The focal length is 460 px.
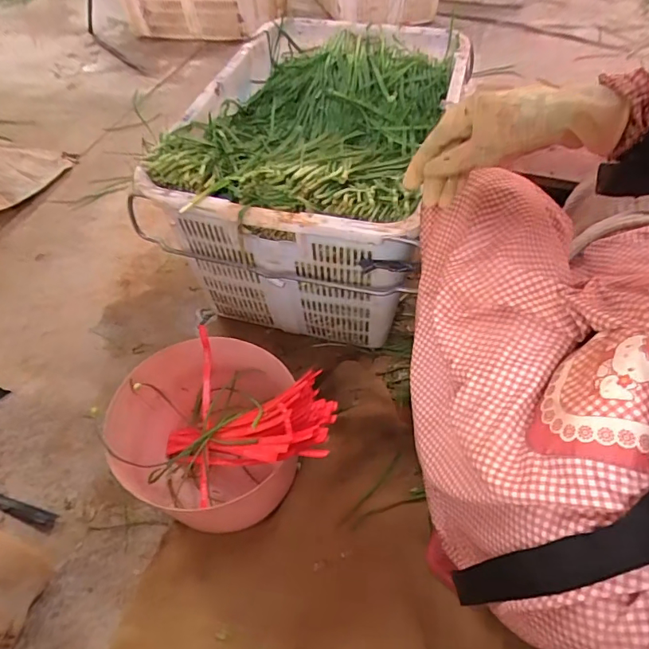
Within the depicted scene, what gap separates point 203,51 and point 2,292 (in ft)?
5.809

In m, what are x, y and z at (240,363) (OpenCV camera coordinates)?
(-0.146, 0.068, 0.808)

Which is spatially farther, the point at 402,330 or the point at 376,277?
the point at 402,330

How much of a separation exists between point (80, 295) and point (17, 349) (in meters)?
0.183

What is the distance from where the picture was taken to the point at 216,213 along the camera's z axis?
27.87 inches

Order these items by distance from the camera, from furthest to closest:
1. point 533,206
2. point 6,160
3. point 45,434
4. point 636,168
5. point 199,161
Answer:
point 6,160 → point 45,434 → point 199,161 → point 533,206 → point 636,168

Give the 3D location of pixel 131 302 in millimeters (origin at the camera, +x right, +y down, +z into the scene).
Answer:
(-460, -51, 1103)

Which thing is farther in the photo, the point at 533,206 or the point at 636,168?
the point at 533,206

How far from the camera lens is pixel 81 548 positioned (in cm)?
75.4

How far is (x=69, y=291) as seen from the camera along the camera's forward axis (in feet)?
3.795

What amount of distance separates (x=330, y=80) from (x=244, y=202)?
530mm

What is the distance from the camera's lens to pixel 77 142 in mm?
1620

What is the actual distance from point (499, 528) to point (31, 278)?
1.259 m

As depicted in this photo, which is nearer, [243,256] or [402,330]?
[243,256]

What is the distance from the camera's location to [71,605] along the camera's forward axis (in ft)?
2.321

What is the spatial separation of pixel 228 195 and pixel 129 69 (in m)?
1.713

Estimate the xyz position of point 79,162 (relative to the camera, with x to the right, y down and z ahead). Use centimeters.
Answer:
(-80.0, -53.0, 150.5)

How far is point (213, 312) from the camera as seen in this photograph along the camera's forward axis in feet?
3.453

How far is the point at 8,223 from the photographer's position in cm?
131.9

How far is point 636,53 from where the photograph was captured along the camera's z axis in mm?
1720

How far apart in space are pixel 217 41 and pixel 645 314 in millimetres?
2522

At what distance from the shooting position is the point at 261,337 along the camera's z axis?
102.8 cm

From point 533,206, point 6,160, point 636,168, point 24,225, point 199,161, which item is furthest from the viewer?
point 6,160
